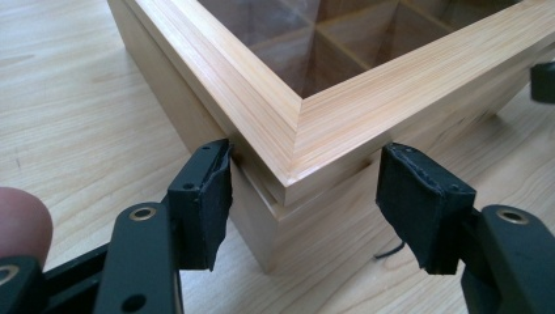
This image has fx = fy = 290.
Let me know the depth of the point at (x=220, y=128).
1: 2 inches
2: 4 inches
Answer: 2
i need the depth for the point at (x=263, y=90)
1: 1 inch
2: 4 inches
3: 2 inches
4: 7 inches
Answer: 2
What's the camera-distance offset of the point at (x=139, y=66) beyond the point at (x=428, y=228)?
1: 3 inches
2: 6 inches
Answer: 2
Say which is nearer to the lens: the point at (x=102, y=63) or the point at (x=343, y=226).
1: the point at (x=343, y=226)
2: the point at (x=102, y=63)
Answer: 1
